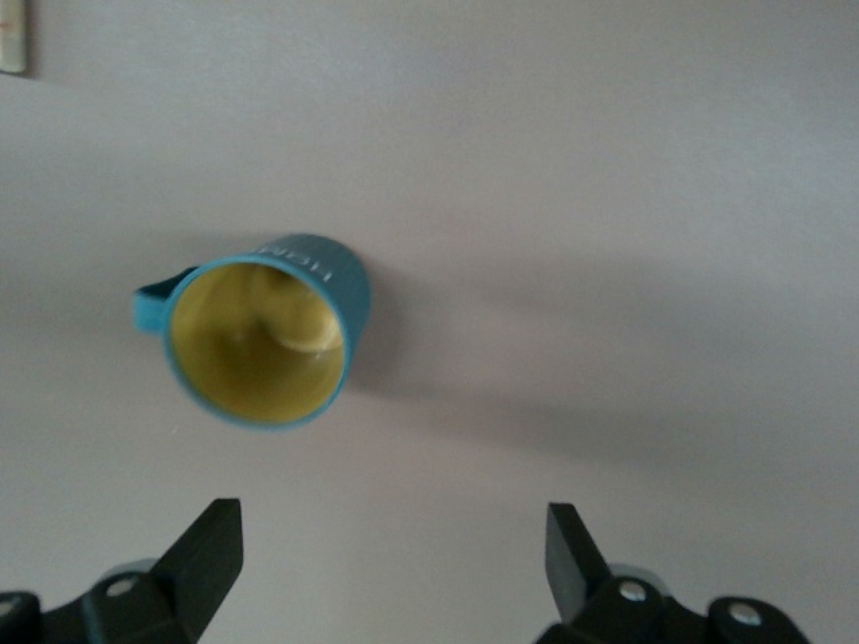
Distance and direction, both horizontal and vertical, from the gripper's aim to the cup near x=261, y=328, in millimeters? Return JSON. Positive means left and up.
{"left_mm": 94, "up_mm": 39}
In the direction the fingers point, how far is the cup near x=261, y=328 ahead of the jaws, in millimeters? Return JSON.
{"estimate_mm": 163}
